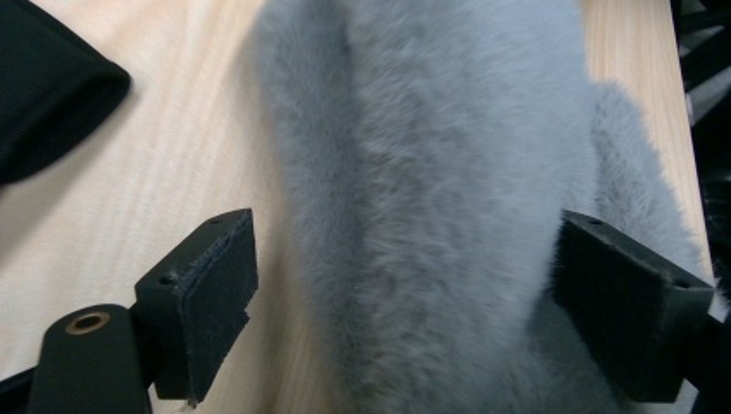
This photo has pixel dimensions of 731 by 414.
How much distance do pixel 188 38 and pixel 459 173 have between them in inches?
4.55

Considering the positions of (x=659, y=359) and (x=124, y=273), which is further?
(x=124, y=273)

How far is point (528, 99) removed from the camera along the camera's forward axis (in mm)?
85

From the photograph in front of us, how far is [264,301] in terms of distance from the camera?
11.1cm

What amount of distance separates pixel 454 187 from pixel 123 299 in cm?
9.4

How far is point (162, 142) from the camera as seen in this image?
0.120 metres

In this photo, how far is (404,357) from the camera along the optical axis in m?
0.074

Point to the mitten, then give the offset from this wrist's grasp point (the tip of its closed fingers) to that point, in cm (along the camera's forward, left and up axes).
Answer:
(431, 173), offset (-3.6, -0.4, 1.4)

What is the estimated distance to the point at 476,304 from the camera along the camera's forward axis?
0.074m

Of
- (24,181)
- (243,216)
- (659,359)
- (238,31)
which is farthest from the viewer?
(238,31)

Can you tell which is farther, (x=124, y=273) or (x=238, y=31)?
(x=238, y=31)

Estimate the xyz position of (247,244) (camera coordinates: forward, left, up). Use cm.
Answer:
(8.7, 2.7, -0.9)

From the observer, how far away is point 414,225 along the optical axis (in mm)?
77

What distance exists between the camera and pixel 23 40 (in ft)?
0.344

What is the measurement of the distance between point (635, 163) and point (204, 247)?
127 mm

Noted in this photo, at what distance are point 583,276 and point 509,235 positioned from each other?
0.020 m

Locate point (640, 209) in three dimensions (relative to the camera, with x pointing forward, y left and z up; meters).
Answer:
(0.108, -0.080, -0.001)

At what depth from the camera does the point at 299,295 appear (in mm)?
112
